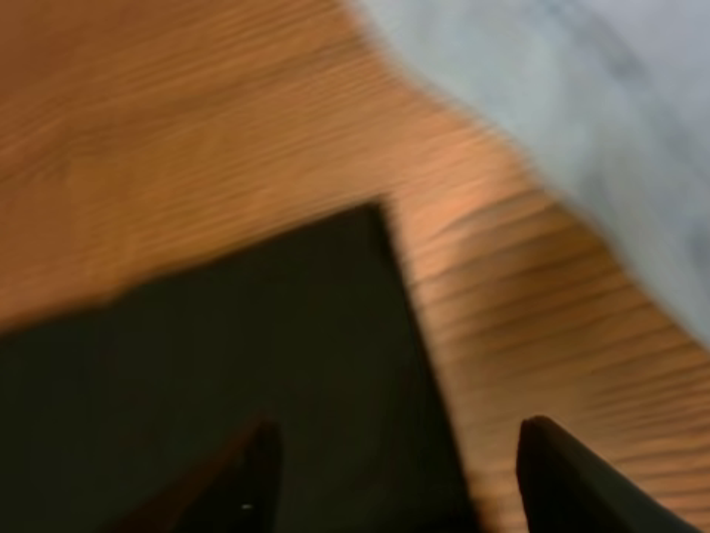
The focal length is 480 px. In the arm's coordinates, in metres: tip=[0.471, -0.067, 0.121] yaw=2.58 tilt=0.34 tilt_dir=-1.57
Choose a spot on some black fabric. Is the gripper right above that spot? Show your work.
Black fabric: at (82, 406)
Going straight down, the gripper lands at: (451, 303)
Error right in the picture ~ -0.207 m
Error up in the picture ~ -0.070 m
Picture right, in the arm's axes = (cos(yaw), sin(yaw)) = (cos(2.58), sin(2.58)) = (-0.846, 0.533)
Picture up, in the arm's axes = (-sin(yaw), cos(yaw)) = (-0.533, -0.846)
Move = error right * picture right + error up * picture up = -0.207 * (-0.846, 0.533) + (-0.070) * (-0.533, -0.846) = (0.212, -0.051) m
New position = tip + move = (0.471, -0.067) + (0.212, -0.051) = (0.683, -0.118) m
Distance to move = sqrt(0.212**2 + (-0.051)**2) = 0.218 m
Lined up (within 0.02 m)? 0.218 >= 0.02, so no
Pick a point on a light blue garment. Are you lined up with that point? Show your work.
Light blue garment: at (684, 108)
Going straight down, the gripper lands at: (451, 303)
Error right in the picture ~ 0.085 m
Error up in the picture ~ 0.081 m
Picture right, in the arm's axes = (cos(yaw), sin(yaw)) = (cos(2.58), sin(2.58)) = (-0.846, 0.533)
Picture up, in the arm's axes = (-sin(yaw), cos(yaw)) = (-0.533, -0.846)
Move = error right * picture right + error up * picture up = 0.085 * (-0.846, 0.533) + 0.081 * (-0.533, -0.846) = (-0.115, -0.023) m
New position = tip + move = (0.471, -0.067) + (-0.115, -0.023) = (0.356, -0.090) m
Distance to move = sqrt((-0.115)**2 + (-0.023)**2) = 0.117 m
Lined up (within 0.02 m)? 0.117 >= 0.02, so no
